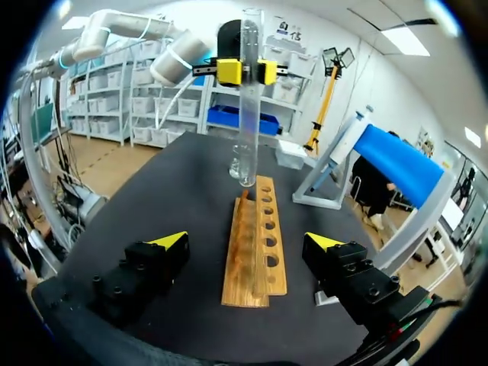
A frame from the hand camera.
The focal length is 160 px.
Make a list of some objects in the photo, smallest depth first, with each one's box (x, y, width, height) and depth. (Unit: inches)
- white storage bin: [275, 140, 32, 30]; 23.2 in
- white storage bin: [264, 45, 26, 21]; 55.8 in
- white storage bin: [133, 68, 21, 17]; 56.1 in
- white storage bin: [288, 52, 26, 25]; 56.3 in
- white storage bin: [272, 77, 28, 27]; 62.5 in
- blue plastic bin: [193, 76, 12, 10]; 63.4 in
- white storage bin: [132, 97, 22, 17]; 65.8 in
- blue plastic bin: [207, 104, 72, 32]; 68.2 in
- white storage bin: [178, 98, 21, 19]; 70.4 in
- white storage bin: [133, 126, 19, 16]; 73.9 in
- white storage bin: [166, 130, 19, 14]; 74.1 in
- white storage bin: [151, 129, 17, 18]; 75.1 in

